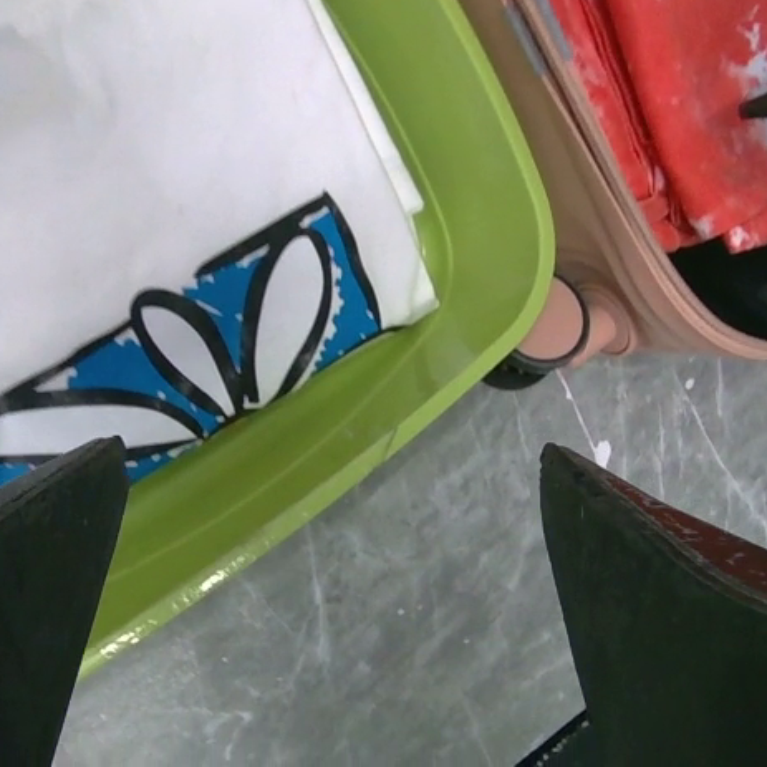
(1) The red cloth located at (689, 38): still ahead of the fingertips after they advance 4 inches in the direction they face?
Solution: yes
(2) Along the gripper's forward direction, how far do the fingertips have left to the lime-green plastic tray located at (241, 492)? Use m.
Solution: 0.080 meters
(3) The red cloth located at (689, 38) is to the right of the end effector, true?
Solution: yes
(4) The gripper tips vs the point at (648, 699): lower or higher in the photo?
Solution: higher
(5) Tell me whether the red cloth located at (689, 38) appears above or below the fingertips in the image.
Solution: above
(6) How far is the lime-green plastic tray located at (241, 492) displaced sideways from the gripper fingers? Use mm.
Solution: left by 47 millimeters
